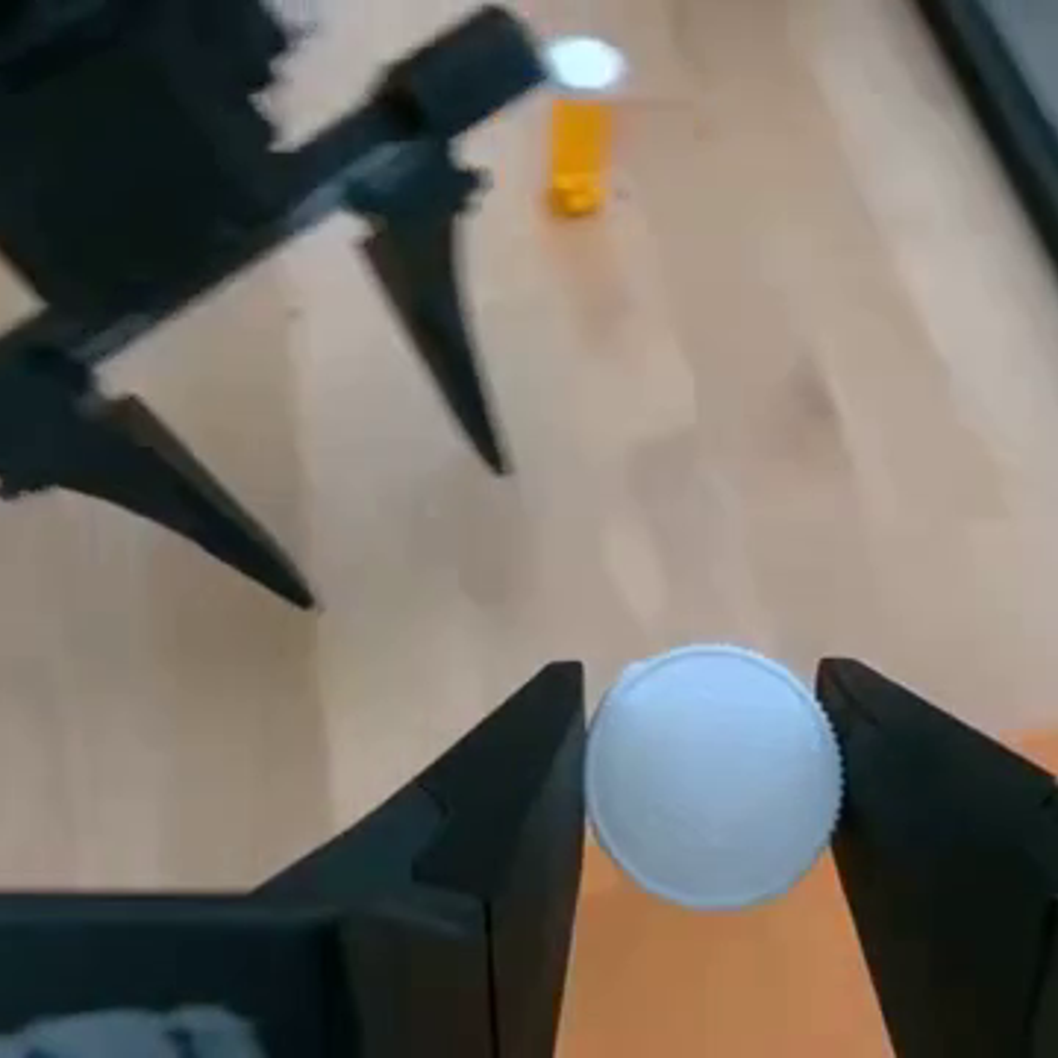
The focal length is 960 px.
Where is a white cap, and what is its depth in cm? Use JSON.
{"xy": [712, 753], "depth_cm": 9.2}
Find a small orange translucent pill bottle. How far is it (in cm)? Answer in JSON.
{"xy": [583, 60], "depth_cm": 32.3}
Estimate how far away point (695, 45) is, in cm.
42.5
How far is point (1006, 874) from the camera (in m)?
0.06
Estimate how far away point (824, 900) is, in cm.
26.7
